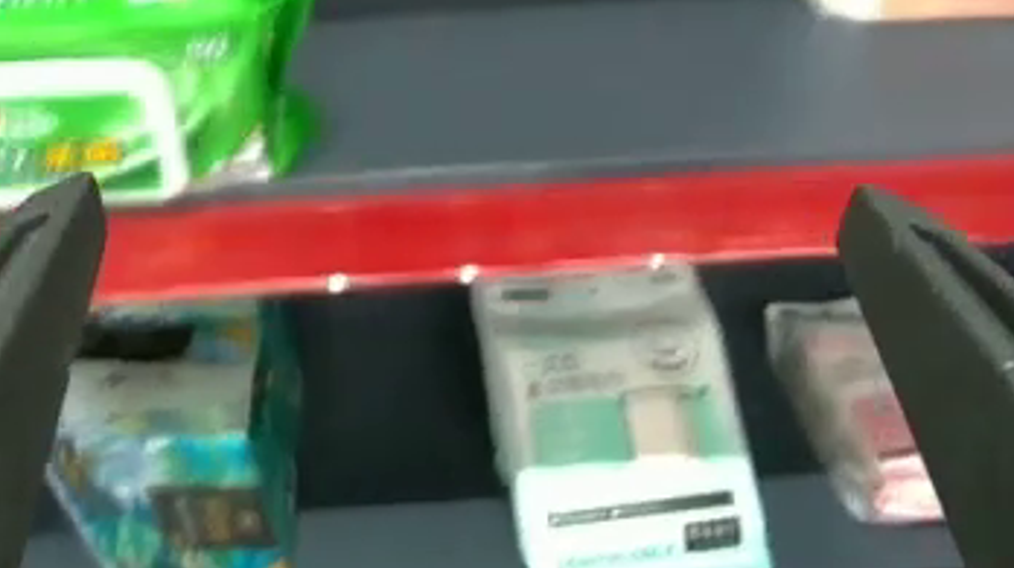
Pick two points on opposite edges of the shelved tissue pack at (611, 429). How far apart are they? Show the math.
Real span ~ 17.6 cm
Endpoints: (495, 447), (734, 410)
Apparent span = sqrt((734 - 495)**2 + (447 - 410)**2) = 242 px
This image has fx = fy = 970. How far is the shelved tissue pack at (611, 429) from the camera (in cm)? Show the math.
Distance from the camera = focal length * real span / apparent span = 970 * 17.6 / 242 = 70.5 cm
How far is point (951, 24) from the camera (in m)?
0.468
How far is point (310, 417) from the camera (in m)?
0.801
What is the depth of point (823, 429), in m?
0.766
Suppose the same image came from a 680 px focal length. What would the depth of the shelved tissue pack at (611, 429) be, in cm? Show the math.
Distance from the camera = focal length * real span / apparent span = 680 * 17.6 / 242 = 49.5 cm
